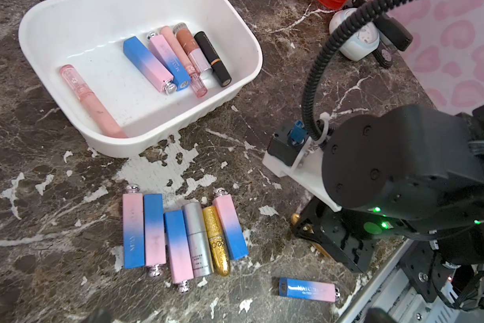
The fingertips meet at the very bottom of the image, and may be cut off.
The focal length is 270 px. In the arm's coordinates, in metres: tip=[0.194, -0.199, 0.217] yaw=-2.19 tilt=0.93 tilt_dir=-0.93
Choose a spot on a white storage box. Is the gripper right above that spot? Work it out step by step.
White storage box: pixel (76, 27)
Spot straight below the gripper: (160, 301)
Gap right in the image ≈ -0.125 m
Gap up in the image ≈ 0.265 m
Image right, in the arm's axes = (cos(yaw), sin(yaw)) = (cos(-2.19), sin(-2.19)) = (-0.580, -0.814)
Image up, in the arm's axes = (-sin(yaw), cos(yaw)) = (0.814, -0.580)
Move = gap right * image right + gap up * image up = -0.125 * (-0.580, -0.814) + 0.265 * (0.814, -0.580) = (0.288, -0.052) m
New position = tip + move = (0.194, -0.199) + (0.288, -0.052) = (0.482, -0.251) m
Length of the move = sqrt(0.288^2 + (-0.052)^2) = 0.293 m
Lined up (within 0.02 m)? 0.293 >= 0.02, so no
